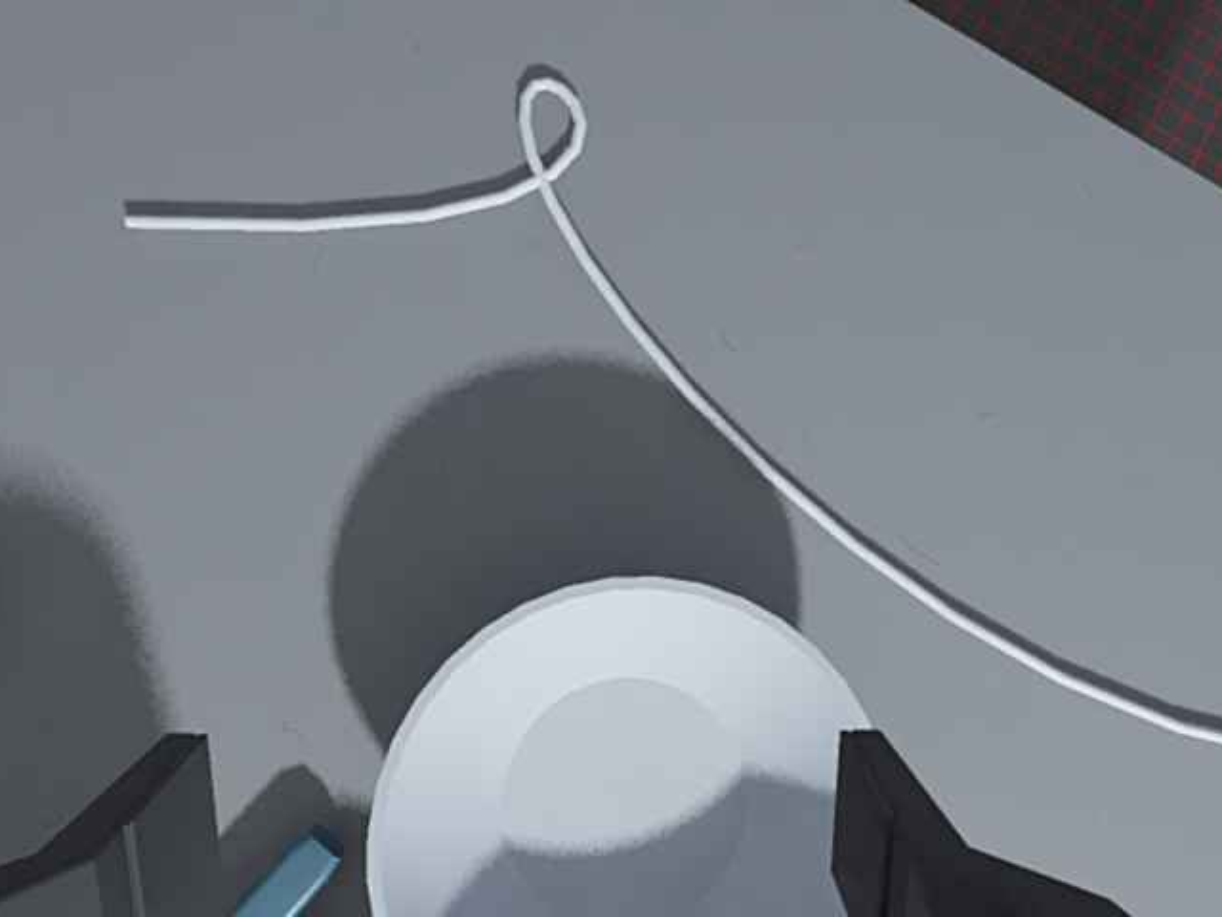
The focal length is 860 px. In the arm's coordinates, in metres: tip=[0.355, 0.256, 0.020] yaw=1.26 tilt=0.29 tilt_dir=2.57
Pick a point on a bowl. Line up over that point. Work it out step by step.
Bowl: pixel (617, 765)
Where the gripper would land: (532, 661)
Gap right in the picture ≈ 0.023 m
Gap up in the picture ≈ -0.030 m
Picture right, in the arm's axes = (cos(yaw), sin(yaw)) = (cos(1.26), sin(1.26)) = (0.306, 0.952)
Picture up, in the arm's axes = (-sin(yaw), cos(yaw)) = (-0.952, 0.306)
Move = gap right · picture right + gap up · picture up = 0.023 · (0.306, 0.952) + (-0.030) · (-0.952, 0.306) = (0.036, 0.013) m
New position = tip + move = (0.355, 0.256) + (0.036, 0.013) = (0.391, 0.269) m
Distance to move = √(0.036² + 0.013²) = 0.038 m
Lined up before the move (within 0.02 m)? 0.038 ≥ 0.02, so no
